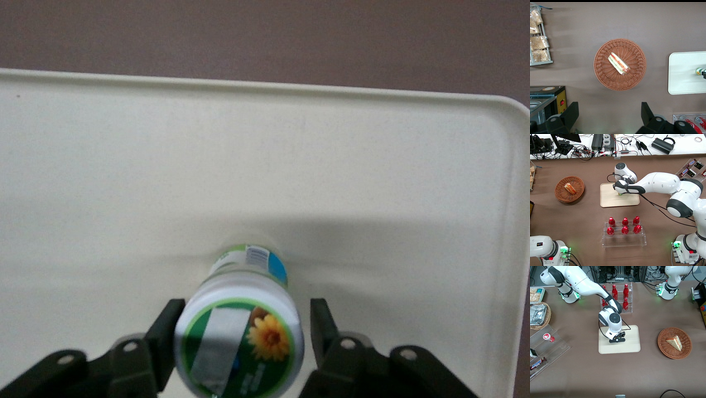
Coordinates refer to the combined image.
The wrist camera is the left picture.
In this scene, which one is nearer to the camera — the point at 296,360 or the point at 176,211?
the point at 296,360

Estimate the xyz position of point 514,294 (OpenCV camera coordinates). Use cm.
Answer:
(16.5, 6.3, 21.2)

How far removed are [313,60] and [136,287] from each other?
0.187 meters

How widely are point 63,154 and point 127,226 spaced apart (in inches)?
2.38

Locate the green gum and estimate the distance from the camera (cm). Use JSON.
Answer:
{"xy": [240, 347], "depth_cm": 12.7}

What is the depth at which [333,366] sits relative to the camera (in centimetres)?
9.1

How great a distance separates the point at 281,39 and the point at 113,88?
4.33 inches

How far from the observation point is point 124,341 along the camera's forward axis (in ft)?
0.345

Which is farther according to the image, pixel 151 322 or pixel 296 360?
pixel 151 322

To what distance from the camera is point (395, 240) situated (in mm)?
210

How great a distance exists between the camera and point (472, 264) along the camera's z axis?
212 millimetres

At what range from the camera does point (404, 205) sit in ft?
0.683

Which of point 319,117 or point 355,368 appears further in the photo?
point 319,117

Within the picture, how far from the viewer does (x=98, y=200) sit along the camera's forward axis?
0.205m

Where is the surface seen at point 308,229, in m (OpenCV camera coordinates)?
(0.026, 0.020, 0.209)

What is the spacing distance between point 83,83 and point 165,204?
9.0cm

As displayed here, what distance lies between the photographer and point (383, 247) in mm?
211

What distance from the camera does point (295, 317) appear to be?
0.422ft

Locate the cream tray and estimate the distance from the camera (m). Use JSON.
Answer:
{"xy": [124, 150], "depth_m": 0.202}
